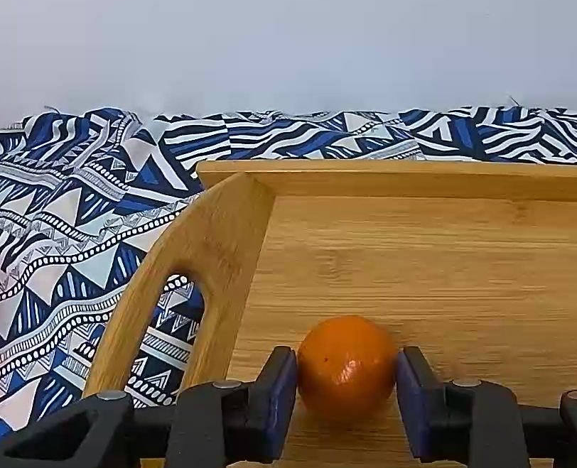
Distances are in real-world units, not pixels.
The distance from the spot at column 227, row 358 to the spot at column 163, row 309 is 0.053 meters.
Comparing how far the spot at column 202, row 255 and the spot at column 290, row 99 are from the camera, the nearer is the spot at column 202, row 255.
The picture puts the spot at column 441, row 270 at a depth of 0.225 meters.
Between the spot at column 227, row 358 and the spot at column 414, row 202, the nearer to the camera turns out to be the spot at column 227, row 358.
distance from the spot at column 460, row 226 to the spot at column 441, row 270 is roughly 0.031 meters
